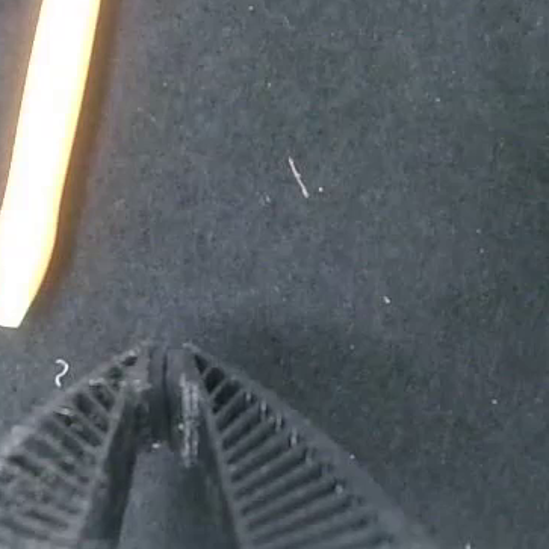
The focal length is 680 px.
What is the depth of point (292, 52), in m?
0.153
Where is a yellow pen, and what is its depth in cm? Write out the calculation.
Pixel: (58, 102)
Edges: (18, 115), (81, 127)
Size in pixels = sqrt((81 - 18)**2 + (127 - 115)**2) = 64 px
True size ~ 1.2 cm
Depth = focal length * true size / size in pixels = 680 * 1.2 / 64 = 12.8 cm
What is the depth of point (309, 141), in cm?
15.2
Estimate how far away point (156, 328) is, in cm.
14.4
